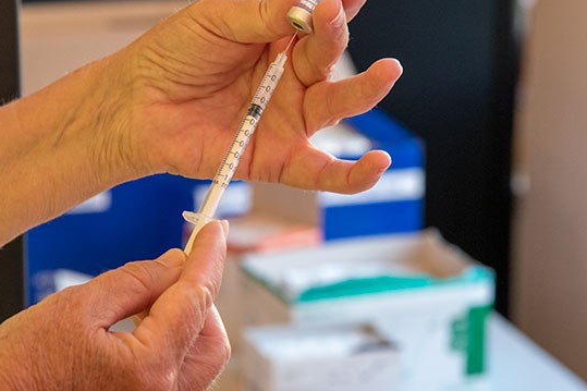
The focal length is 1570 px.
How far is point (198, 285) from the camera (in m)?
0.685
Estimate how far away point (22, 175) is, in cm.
84.1
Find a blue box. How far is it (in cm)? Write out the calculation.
Position in the image: (390, 188)
Edges: (374, 233), (376, 109)
Apparent size = sqrt((376 - 374)**2 + (233 - 109)**2) = 124 px
Physical size ~ 10.3 cm
Distance from the camera = focal length * physical size / apparent size = 1570 * 10.3 / 124 = 130.4 cm
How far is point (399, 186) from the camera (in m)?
1.306
